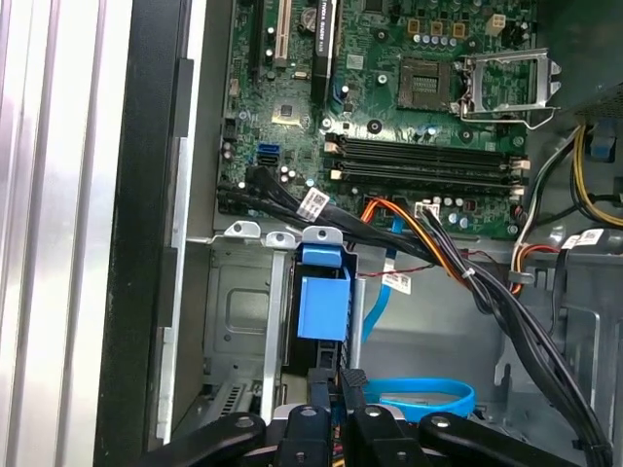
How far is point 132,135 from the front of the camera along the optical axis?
14.9cm

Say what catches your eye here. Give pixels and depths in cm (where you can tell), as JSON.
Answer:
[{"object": "motherboard", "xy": [409, 106], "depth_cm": 31.1}, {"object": "blue data cable", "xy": [450, 387]}, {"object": "metal drive cage", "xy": [238, 321], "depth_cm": 32.2}]

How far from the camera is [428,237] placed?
258mm

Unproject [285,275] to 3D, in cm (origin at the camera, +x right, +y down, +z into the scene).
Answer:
(-1.1, 1.7, 17.4)

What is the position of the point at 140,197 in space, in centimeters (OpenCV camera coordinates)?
(-6.5, -1.6, 14.9)

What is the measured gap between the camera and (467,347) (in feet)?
1.078

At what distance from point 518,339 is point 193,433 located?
0.193m

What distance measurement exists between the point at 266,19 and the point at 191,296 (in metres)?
0.223

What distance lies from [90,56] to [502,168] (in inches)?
14.05

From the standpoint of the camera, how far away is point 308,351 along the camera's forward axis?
172 millimetres

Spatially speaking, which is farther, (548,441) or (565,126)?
(565,126)

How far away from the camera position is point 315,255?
0.163m

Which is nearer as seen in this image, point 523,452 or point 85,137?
point 523,452

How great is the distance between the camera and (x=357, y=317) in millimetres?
178

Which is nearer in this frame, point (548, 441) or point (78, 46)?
point (548, 441)

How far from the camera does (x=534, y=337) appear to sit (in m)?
0.230

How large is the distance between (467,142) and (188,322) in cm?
25.6

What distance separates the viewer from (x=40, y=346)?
322mm
